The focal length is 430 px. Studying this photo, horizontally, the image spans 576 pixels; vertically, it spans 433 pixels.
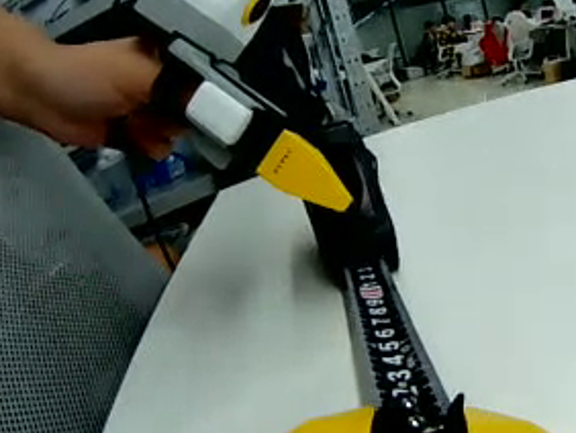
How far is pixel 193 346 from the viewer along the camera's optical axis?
250 mm

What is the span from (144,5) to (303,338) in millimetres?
218

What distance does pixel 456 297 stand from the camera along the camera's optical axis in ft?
0.643

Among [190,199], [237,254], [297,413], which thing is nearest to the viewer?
[297,413]

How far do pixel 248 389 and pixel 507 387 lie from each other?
0.382 ft

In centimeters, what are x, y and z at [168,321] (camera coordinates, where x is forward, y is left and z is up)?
(29.4, 8.8, -7.2)

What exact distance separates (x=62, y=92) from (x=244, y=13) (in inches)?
5.10

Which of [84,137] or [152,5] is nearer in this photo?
[152,5]

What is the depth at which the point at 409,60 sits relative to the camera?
5.743 metres

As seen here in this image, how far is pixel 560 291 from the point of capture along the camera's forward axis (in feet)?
0.540

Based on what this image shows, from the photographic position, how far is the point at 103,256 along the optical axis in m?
0.326

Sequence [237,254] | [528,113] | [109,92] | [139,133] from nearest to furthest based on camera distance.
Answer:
1. [109,92]
2. [139,133]
3. [237,254]
4. [528,113]

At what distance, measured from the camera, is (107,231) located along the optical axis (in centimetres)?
34.6

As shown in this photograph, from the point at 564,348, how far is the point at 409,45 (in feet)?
20.648

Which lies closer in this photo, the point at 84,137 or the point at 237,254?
the point at 84,137

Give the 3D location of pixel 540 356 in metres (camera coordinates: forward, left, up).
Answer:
(0.137, -0.092, -0.055)

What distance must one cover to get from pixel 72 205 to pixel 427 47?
6.103m

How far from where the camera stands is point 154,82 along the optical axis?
238mm

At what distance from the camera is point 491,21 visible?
465.8cm

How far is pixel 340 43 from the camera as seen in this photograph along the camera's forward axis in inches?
39.29

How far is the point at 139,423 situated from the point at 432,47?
6209mm

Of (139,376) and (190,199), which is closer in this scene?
(139,376)

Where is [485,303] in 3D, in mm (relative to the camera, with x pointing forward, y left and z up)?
(182, -89, -41)
